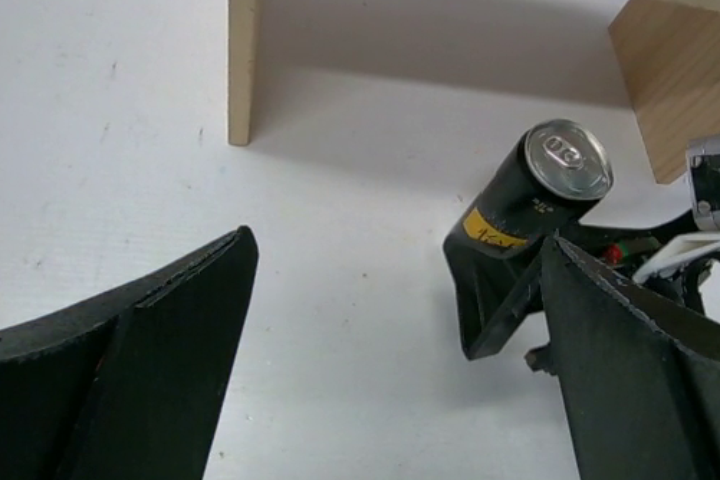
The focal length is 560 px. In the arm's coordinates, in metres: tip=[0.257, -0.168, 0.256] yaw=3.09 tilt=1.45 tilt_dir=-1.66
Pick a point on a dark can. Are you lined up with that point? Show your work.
Dark can: pixel (554, 177)
Where the gripper would land, going straight down: (285, 406)
Offset right in the picture ≈ 0.113 m
Offset up in the picture ≈ 0.101 m
Picture right, in the arm's axes = (cos(yaw), sin(yaw)) = (cos(3.09), sin(3.09)) = (-0.999, 0.052)
Picture up, in the arm's axes = (-sin(yaw), cos(yaw)) = (-0.052, -0.999)
Move = offset right * picture right + offset up * picture up = 0.113 * (-0.999, 0.052) + 0.101 * (-0.052, -0.999) = (-0.118, -0.095) m
New position = tip + move = (0.257, -0.168) + (-0.118, -0.095) = (0.139, -0.263) m
Length of the move = sqrt((-0.118)^2 + (-0.095)^2) = 0.151 m
Lined up (within 0.02 m)? 0.151 >= 0.02, so no
